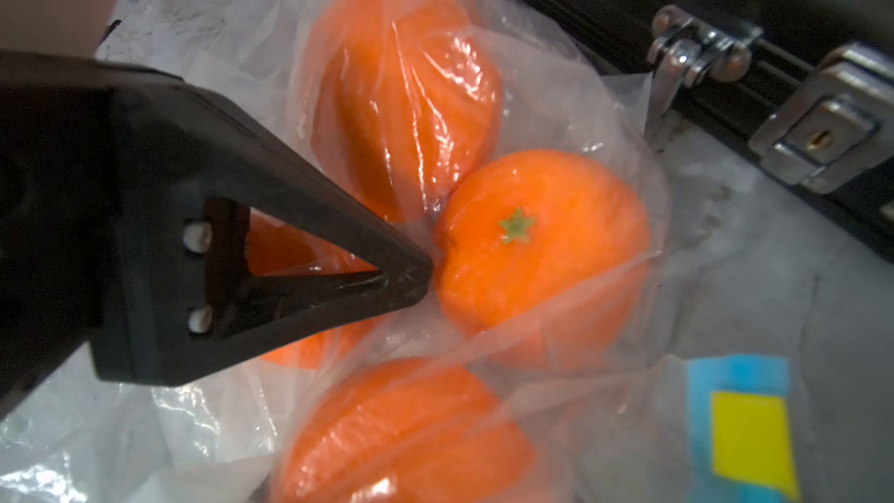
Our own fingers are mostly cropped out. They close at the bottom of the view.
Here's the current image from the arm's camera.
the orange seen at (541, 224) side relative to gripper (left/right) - right
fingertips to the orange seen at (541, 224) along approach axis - 4.3 cm
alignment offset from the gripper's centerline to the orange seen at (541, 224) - right by 4.0 cm; up by 5.9 cm
